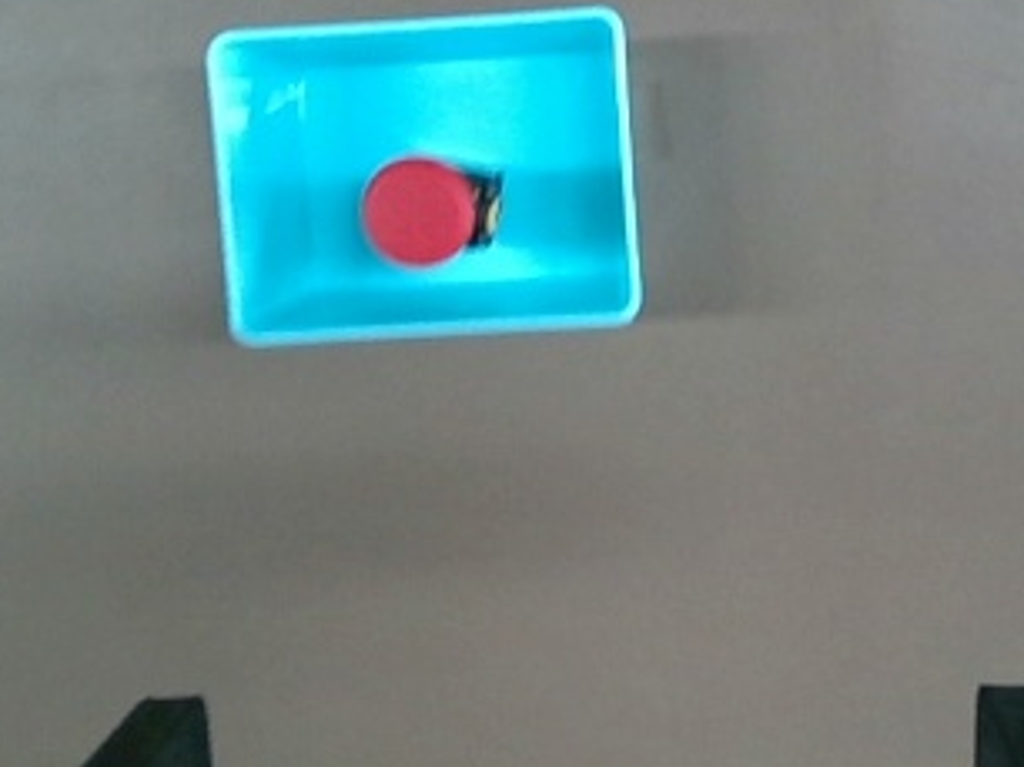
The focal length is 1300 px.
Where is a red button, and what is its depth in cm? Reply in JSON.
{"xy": [416, 209], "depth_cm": 43.9}
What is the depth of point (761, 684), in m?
0.53
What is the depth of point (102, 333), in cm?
52.3
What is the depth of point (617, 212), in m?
0.52
